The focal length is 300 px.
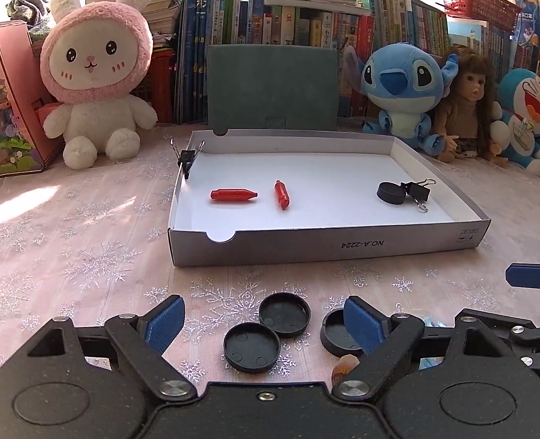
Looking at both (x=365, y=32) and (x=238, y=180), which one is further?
(x=365, y=32)

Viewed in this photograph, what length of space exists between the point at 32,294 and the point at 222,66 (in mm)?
404

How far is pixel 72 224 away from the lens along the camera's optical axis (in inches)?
10.06

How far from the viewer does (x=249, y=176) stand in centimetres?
35.0

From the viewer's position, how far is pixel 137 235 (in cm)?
25.1

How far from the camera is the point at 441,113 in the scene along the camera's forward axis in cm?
48.6

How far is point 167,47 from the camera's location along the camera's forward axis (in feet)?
1.399

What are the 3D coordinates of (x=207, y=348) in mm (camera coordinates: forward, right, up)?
(170, -37, -77)

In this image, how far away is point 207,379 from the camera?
152 millimetres

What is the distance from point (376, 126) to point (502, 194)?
253mm

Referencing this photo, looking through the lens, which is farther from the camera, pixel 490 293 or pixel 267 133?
pixel 267 133

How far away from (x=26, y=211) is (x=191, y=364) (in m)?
0.272

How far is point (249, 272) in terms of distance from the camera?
0.744ft

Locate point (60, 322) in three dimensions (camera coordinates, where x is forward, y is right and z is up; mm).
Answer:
(81, -71, -35)

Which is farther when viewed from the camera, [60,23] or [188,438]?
[60,23]

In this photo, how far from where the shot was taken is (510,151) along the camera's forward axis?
0.502m

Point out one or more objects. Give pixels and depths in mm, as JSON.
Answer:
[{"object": "black cap", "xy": [391, 193], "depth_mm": 319}, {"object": "green folder", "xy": [272, 87], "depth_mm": 456}, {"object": "shallow grey cardboard tray", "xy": [325, 244], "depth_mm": 229}, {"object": "black binder clip", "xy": [418, 191], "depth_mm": 325}]

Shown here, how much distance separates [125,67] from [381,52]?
15.63 inches
